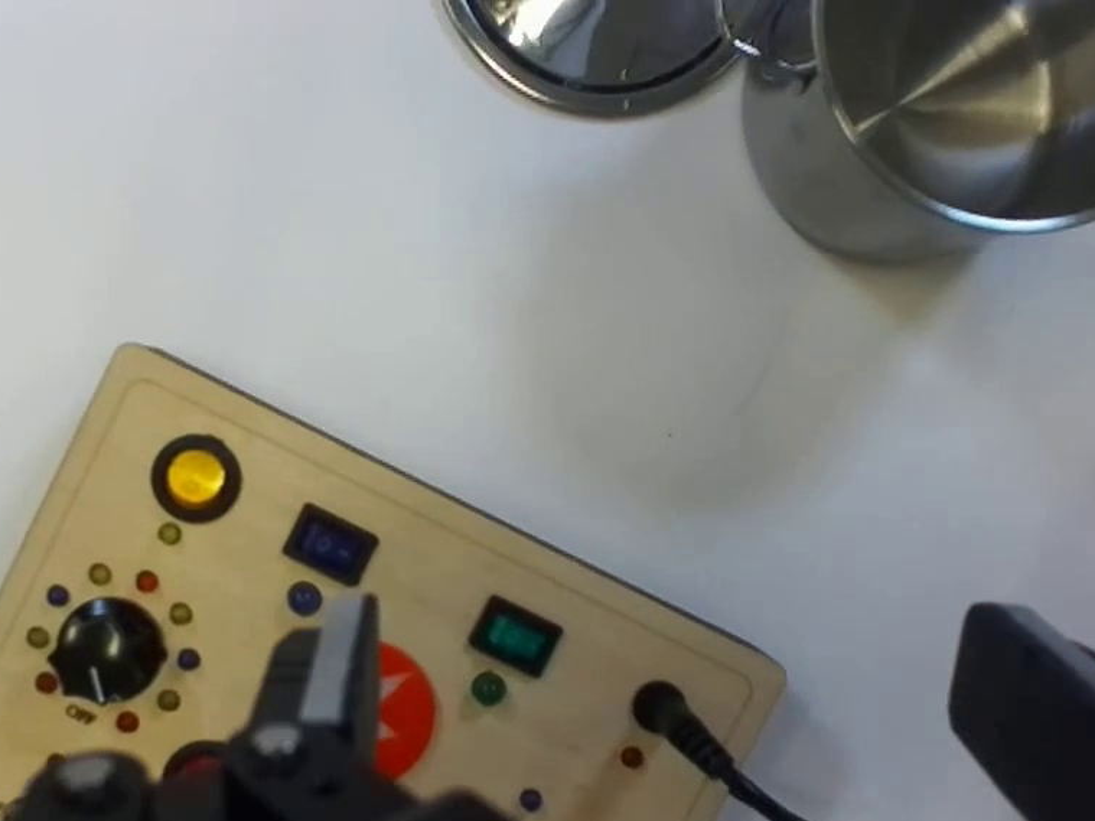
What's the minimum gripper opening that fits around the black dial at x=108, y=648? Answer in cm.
2.7 centimetres
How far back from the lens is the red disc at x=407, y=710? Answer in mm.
274 millimetres
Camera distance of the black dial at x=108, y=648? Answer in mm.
263 millimetres
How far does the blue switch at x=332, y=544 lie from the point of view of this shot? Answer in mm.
271 millimetres
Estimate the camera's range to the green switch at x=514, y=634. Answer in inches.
10.7 inches
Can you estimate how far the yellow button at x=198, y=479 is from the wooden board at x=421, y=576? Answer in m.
0.062 metres
